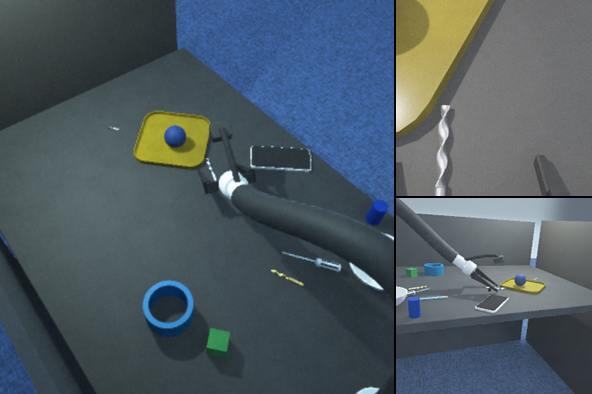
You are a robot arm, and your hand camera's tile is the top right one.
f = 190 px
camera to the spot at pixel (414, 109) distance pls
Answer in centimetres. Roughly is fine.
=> 12 cm
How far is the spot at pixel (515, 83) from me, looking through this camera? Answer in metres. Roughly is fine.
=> 0.13 m
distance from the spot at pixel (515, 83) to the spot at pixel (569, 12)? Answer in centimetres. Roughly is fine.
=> 8 cm
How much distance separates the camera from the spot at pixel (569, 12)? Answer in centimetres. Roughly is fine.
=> 16 cm
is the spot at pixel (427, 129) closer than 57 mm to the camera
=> no
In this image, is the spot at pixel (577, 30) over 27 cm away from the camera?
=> no
